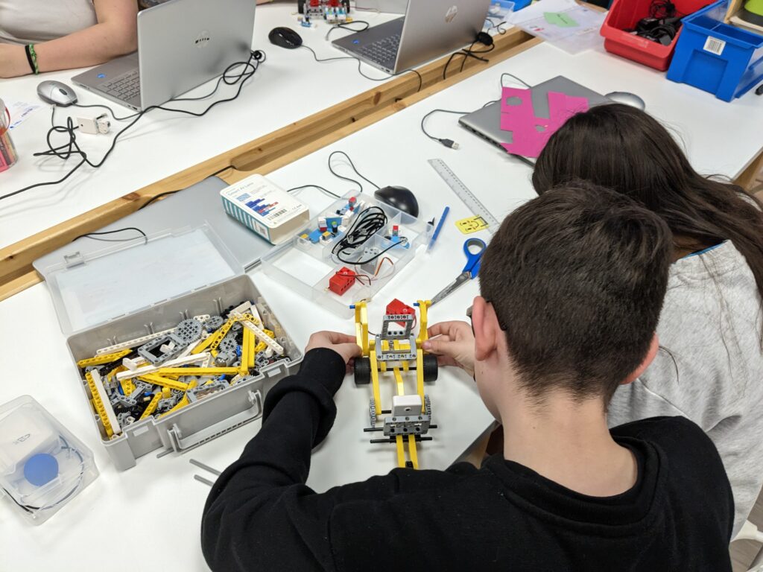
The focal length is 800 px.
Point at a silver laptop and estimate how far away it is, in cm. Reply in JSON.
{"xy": [539, 104], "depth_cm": 154.5}
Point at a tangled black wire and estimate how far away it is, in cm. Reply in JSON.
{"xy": [362, 236], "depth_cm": 121.8}
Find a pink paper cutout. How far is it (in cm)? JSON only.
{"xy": [533, 124], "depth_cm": 147.9}
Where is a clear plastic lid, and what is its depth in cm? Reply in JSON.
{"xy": [135, 275], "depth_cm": 113.7}
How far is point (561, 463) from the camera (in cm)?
82.5
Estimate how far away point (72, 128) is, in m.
1.379
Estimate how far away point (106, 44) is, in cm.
154.0
